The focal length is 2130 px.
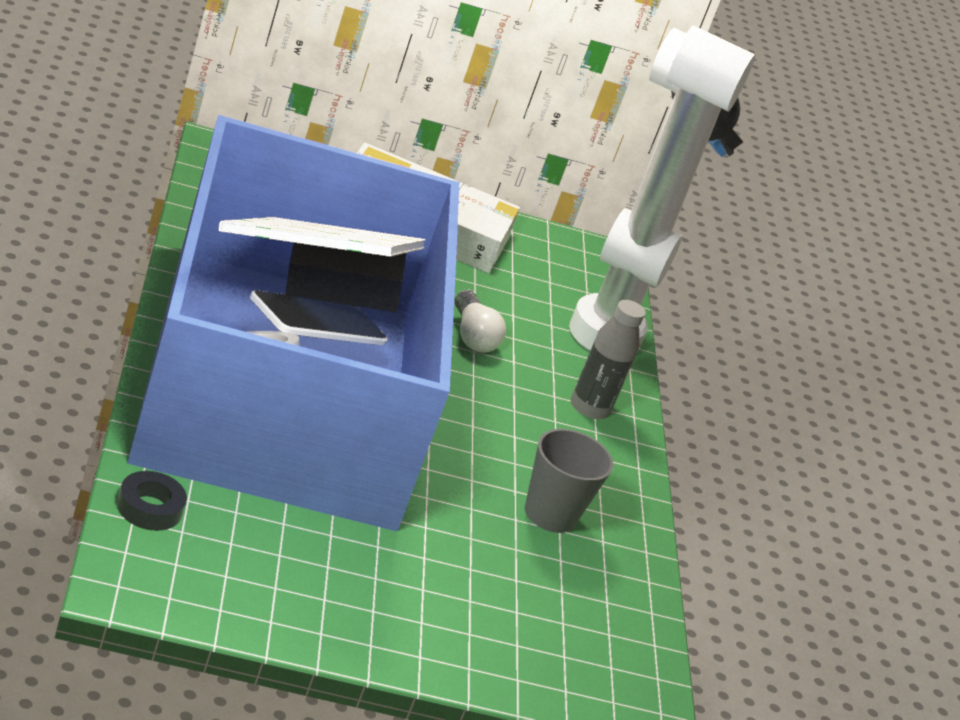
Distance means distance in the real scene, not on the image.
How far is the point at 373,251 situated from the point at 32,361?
1.567 m

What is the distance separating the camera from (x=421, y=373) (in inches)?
81.25

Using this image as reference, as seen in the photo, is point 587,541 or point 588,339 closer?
point 587,541

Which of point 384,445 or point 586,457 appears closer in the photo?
point 384,445

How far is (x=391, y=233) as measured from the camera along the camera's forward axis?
225.9 centimetres

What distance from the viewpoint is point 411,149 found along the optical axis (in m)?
2.703

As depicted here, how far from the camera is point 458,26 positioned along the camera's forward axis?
102.56 inches

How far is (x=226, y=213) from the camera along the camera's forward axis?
2.248 meters

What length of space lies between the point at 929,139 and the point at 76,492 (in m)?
2.680

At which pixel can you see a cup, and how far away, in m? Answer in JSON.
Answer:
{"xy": [565, 478], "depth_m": 2.035}

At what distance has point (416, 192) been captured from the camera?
2.230 m

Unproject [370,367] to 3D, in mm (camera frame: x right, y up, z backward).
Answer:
(-98, -7, -1913)

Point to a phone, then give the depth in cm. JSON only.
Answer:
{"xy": [318, 318], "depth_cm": 209.9}

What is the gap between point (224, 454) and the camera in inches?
77.33

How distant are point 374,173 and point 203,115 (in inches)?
20.82

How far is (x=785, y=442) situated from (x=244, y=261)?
1.782 meters

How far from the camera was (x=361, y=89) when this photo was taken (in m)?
2.655

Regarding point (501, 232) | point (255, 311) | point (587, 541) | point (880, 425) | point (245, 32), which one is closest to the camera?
point (587, 541)

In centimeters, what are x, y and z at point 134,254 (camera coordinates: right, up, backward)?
(-60.0, 18.3, -370.1)
